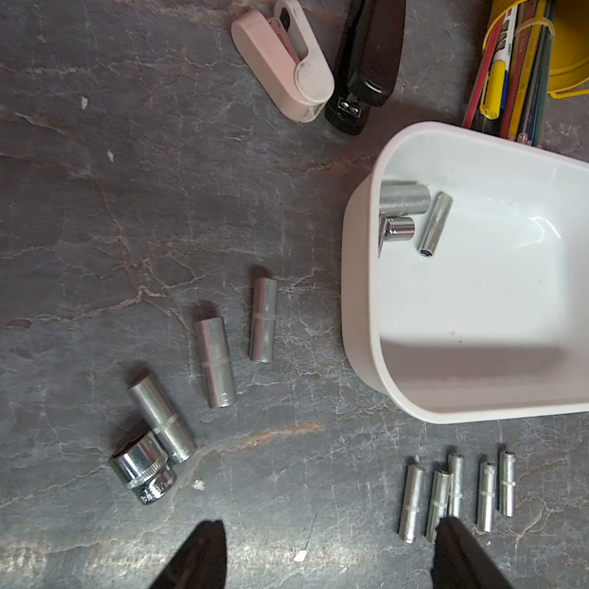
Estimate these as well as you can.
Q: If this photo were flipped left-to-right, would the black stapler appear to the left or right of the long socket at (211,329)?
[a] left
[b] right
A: [a]
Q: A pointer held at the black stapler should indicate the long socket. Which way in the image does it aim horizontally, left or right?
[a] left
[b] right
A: [a]
